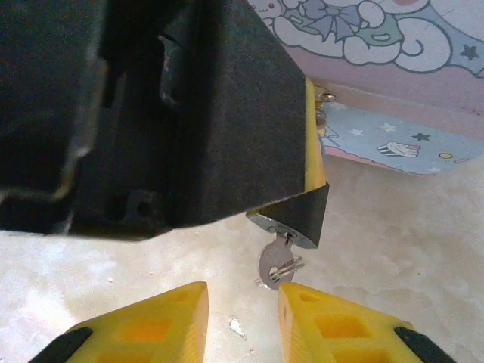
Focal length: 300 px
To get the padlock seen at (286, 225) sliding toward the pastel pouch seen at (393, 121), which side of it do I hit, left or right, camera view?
left
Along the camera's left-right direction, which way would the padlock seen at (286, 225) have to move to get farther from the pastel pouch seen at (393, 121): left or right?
left
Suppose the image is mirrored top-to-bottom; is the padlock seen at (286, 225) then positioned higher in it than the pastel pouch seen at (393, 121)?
yes
